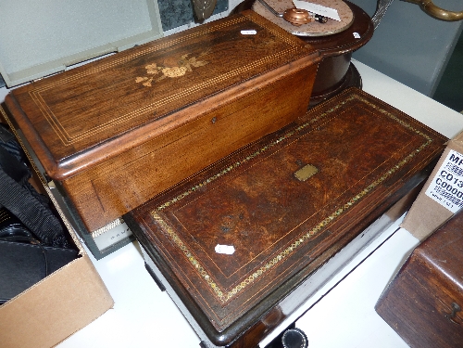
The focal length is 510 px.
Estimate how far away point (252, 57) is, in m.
0.836
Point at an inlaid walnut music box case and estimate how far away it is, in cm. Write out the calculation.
Position in the image: (161, 111)
Edges: (39, 159), (317, 53)
Span in the image = sqrt((317 - 39)**2 + (159 - 53)**2) = 298 px
True span ~ 45.0 cm
Distance = focal length * true span / span in the image = 510 * 45.0 / 298 = 77.0 cm
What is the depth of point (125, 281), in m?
0.879
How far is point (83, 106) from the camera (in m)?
0.748
